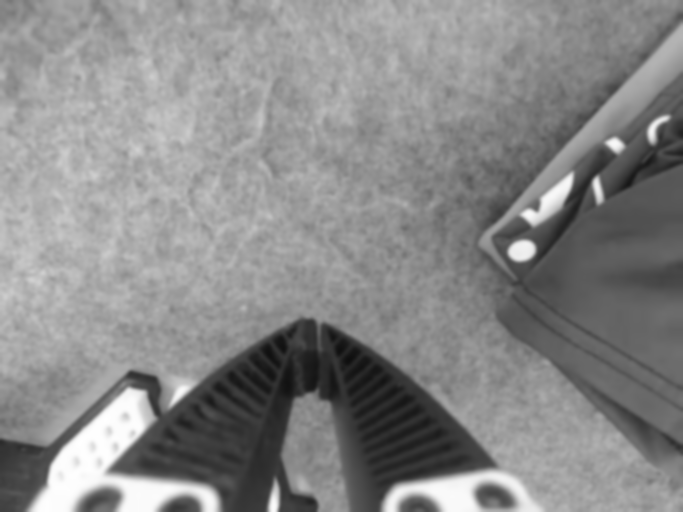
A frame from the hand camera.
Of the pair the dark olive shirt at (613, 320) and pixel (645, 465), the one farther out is pixel (645, 465).
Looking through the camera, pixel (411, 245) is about 0.233 m away.
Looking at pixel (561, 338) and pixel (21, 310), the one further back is pixel (21, 310).
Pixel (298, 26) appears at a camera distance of 0.205 m.
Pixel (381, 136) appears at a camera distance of 0.219 m.
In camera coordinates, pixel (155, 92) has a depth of 0.205 m.
